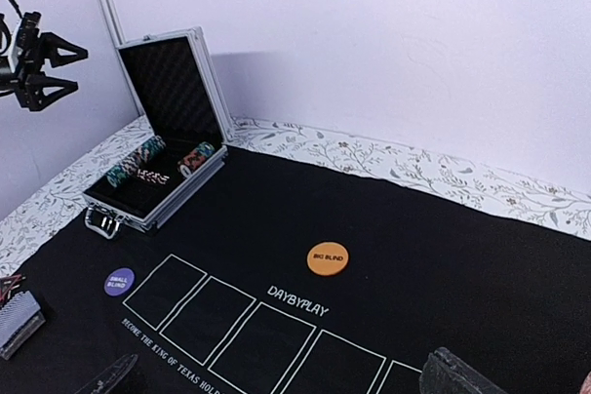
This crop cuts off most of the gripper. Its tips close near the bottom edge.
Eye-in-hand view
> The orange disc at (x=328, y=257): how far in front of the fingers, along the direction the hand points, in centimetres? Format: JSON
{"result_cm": 25.7}
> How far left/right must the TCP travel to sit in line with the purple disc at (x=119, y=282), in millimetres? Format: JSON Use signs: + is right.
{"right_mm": -215}
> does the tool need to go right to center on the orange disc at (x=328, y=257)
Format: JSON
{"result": true}
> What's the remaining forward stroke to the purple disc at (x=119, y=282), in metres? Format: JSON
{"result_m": 0.257}
